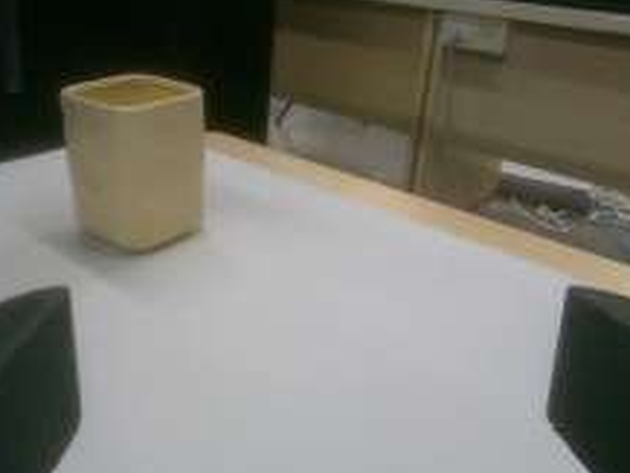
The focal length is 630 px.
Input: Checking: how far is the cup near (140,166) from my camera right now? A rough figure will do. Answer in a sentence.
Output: In camera coordinates, the cup near (140,166) has a depth of 0.4 m.
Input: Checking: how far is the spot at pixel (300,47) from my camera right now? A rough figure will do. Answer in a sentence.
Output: In camera coordinates, the spot at pixel (300,47) has a depth of 2.0 m.
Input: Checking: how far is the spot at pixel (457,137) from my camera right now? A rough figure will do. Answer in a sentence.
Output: In camera coordinates, the spot at pixel (457,137) has a depth of 1.8 m.
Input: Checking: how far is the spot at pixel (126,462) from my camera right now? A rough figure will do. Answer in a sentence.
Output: In camera coordinates, the spot at pixel (126,462) has a depth of 0.3 m.
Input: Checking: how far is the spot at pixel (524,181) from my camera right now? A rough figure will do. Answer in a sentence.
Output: In camera coordinates, the spot at pixel (524,181) has a depth of 2.4 m.
